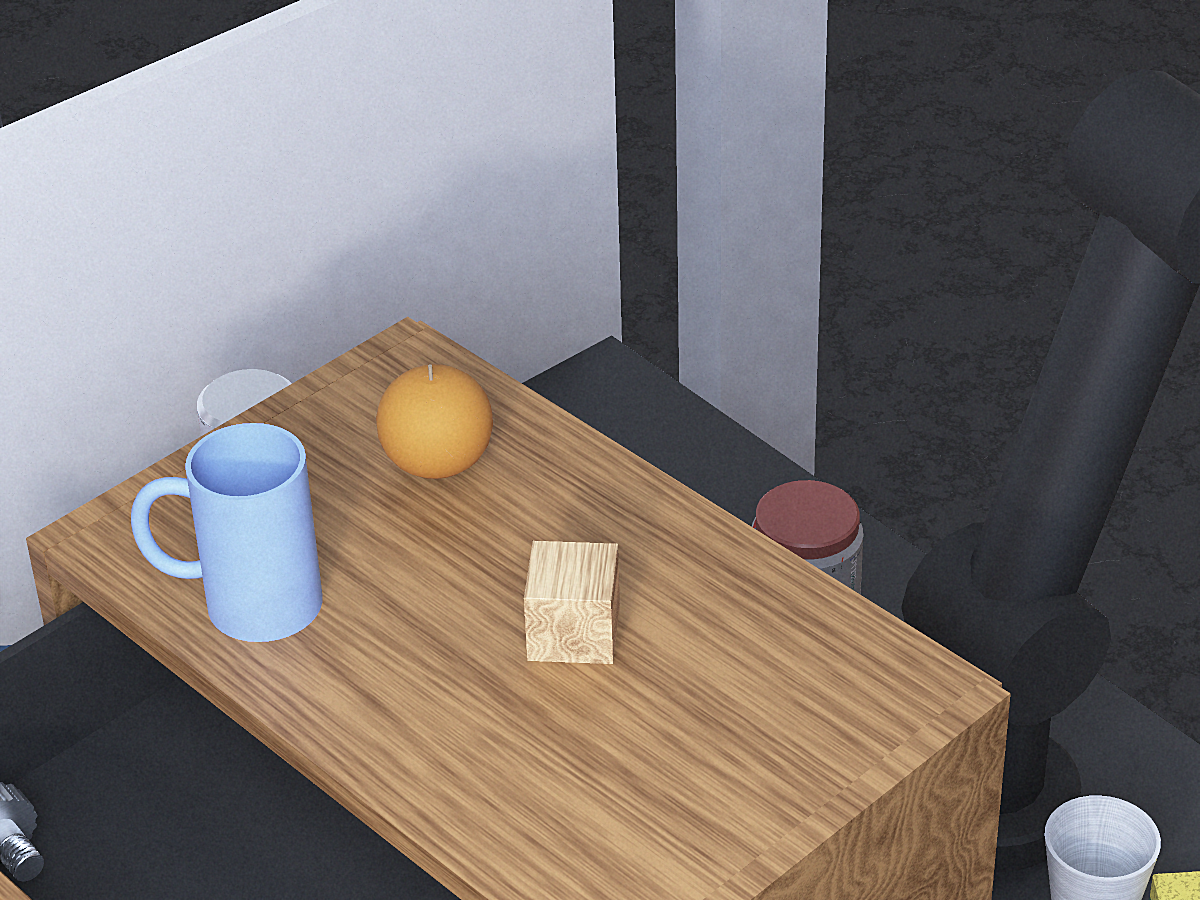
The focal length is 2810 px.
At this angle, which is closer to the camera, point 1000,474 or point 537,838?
point 537,838

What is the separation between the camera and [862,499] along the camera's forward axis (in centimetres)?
371.7

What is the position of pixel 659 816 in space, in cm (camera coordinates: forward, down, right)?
(148.4, 19.3, 3.1)

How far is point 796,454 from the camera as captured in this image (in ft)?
10.902

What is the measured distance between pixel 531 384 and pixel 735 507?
9.59 inches

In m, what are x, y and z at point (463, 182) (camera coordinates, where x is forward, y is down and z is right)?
(2.305, -0.219, -0.112)

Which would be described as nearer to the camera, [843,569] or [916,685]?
[916,685]

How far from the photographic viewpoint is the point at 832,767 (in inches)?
59.38

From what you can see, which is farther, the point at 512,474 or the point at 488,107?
the point at 488,107

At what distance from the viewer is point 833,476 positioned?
3.755 metres

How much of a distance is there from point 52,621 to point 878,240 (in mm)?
2634

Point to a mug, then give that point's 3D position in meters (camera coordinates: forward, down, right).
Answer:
(245, 533), at (1.544, 0.046, -0.195)

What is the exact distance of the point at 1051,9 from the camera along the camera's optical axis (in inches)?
183.65

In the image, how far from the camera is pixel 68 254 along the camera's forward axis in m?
2.066

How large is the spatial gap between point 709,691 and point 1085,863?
547 millimetres

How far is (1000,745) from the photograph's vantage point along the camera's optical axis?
5.145ft

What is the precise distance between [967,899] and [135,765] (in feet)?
1.664

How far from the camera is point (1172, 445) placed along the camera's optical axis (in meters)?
3.786
